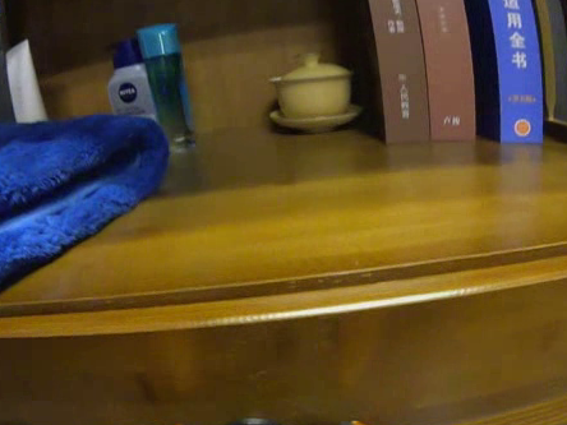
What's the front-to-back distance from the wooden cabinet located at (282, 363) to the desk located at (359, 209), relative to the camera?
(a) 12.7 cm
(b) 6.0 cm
(b)
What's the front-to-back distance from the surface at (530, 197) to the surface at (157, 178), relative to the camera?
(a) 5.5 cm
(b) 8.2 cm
(b)
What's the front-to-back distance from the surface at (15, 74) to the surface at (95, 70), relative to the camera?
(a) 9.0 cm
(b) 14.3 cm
(a)
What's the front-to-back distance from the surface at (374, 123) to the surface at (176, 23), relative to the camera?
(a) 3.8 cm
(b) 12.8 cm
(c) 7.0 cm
(c)
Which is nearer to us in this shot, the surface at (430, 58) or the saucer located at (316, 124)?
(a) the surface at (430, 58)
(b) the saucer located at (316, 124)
(a)
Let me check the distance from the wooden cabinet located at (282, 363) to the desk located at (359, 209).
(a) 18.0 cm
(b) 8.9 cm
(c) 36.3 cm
(b)
